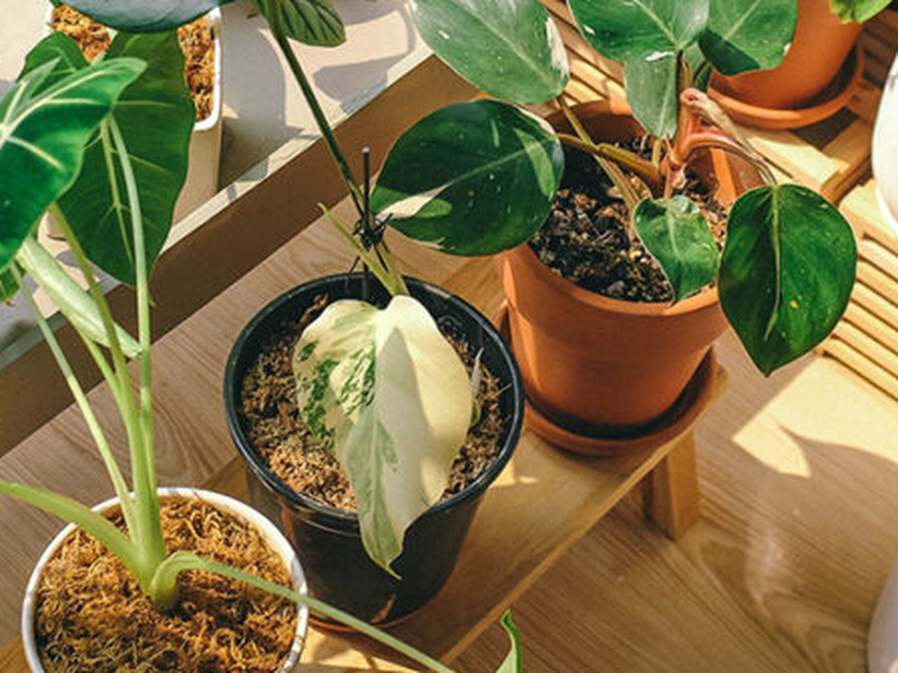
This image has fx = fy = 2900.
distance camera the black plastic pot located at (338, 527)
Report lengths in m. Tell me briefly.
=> Somewhere near 1.50 m.
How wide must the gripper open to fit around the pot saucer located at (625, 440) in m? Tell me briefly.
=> About 0.11 m, judging by the image.
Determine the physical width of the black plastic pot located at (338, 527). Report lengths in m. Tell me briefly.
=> Probably around 0.14 m.
